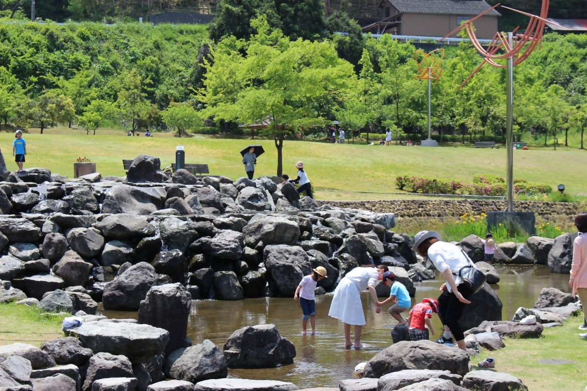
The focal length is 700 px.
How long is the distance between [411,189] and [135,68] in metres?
33.6

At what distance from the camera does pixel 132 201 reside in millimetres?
21016

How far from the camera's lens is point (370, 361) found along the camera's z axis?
873 cm

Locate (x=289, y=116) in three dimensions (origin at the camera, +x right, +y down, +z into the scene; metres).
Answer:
(-0.19, -3.90, 34.22)

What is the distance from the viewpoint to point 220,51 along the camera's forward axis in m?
56.2

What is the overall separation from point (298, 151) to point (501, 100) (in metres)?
23.0

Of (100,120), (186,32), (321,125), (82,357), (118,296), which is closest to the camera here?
(82,357)

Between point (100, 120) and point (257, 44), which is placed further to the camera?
point (100, 120)

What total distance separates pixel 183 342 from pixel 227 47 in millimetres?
49693

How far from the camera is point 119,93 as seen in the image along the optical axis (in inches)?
2121

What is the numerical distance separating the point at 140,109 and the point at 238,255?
37.3 m

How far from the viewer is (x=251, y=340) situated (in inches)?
415

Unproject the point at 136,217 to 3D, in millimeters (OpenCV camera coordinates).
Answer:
(-4058, 570, 18016)

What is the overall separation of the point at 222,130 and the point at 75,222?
38.8m

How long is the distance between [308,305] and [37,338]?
190 inches

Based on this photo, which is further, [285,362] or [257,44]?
[257,44]

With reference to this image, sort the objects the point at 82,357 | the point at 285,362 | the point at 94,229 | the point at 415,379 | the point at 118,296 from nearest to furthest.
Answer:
the point at 415,379 → the point at 82,357 → the point at 285,362 → the point at 118,296 → the point at 94,229

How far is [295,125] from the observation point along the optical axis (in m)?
34.7

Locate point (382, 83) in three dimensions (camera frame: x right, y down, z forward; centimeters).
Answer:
(791, -997, 6169)

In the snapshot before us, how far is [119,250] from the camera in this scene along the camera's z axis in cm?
1728

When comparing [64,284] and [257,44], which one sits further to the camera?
[257,44]

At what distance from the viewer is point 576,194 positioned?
36.6m

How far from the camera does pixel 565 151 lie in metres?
50.0
